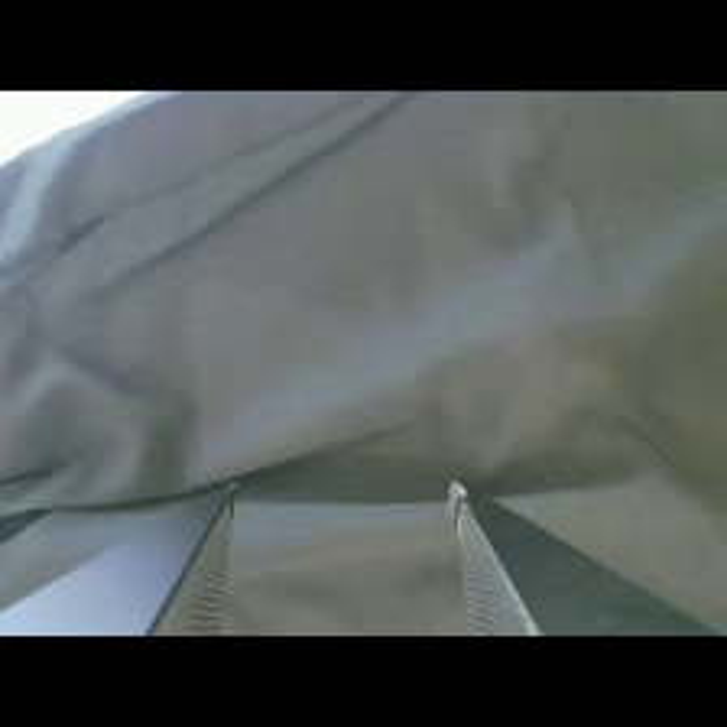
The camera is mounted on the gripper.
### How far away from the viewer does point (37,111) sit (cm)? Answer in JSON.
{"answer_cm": 24.3}

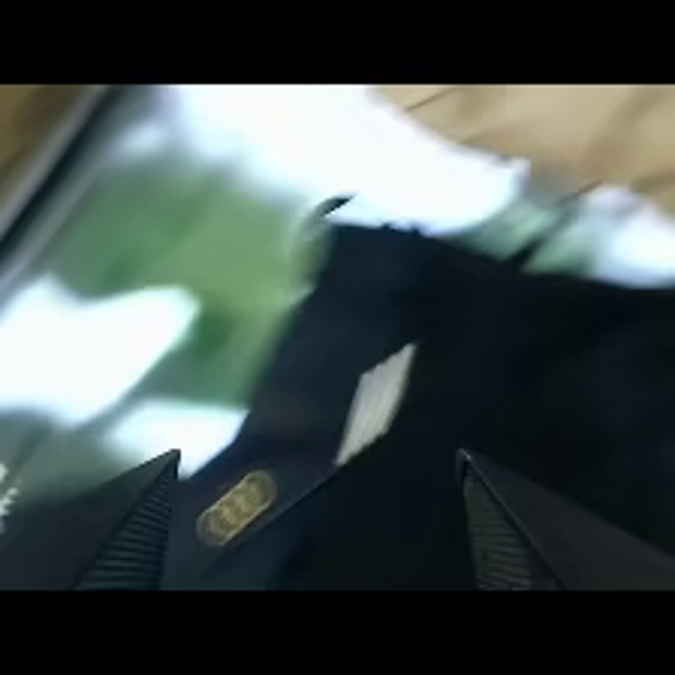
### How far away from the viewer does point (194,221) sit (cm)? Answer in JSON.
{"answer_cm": 38.7}

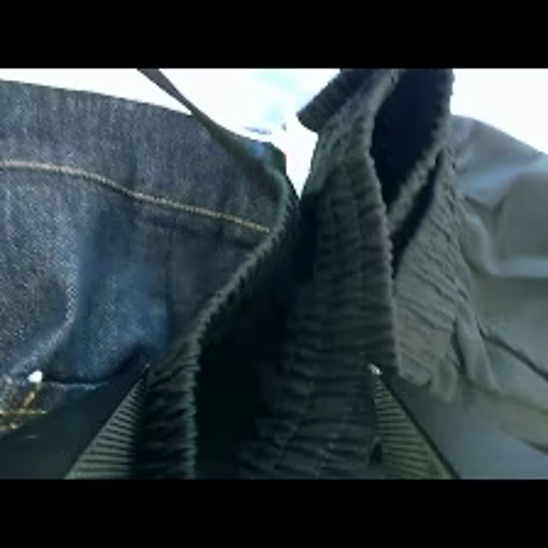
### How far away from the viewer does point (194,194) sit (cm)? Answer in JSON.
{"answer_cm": 22.4}

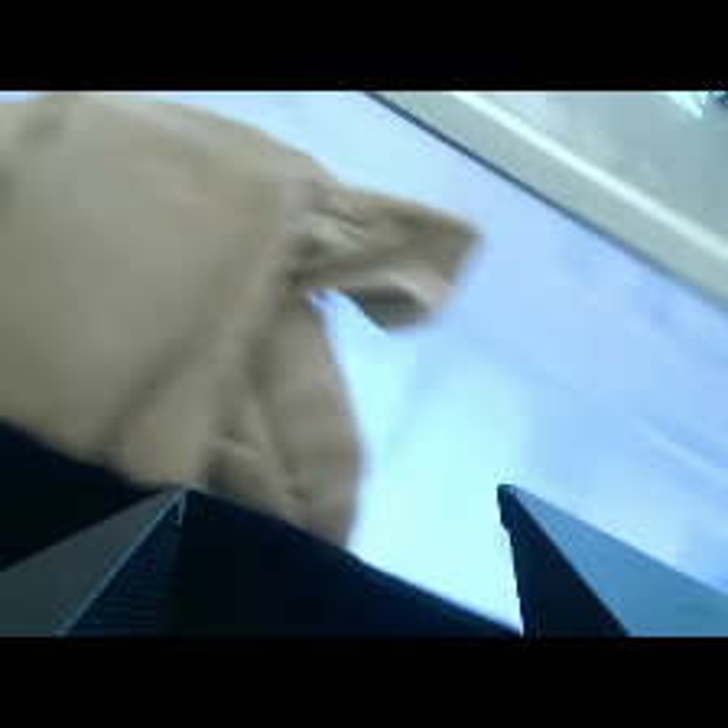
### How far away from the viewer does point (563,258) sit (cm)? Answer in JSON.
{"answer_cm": 56.5}

